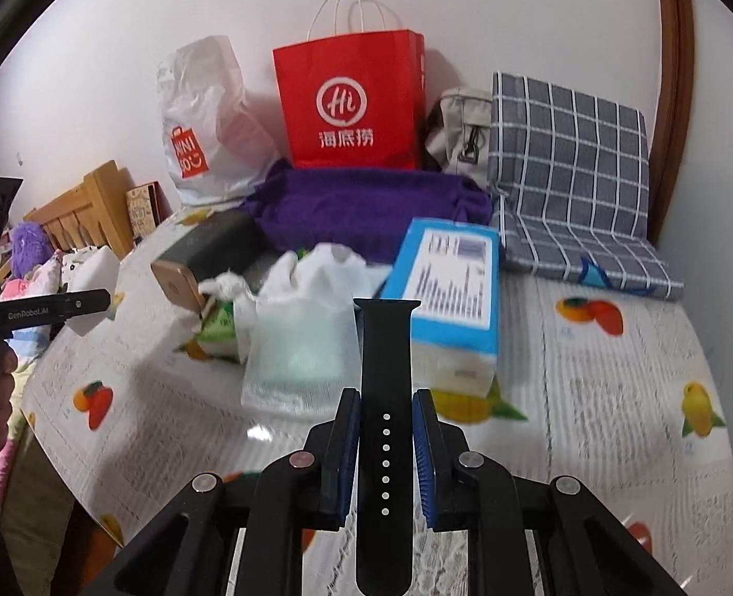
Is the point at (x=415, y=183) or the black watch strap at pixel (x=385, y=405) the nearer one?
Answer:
The black watch strap at pixel (x=385, y=405)
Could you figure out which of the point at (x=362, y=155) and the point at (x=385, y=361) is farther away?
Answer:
The point at (x=362, y=155)
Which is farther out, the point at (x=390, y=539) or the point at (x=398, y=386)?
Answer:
The point at (x=398, y=386)
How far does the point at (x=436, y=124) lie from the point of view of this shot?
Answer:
Approx. 49.3 cm
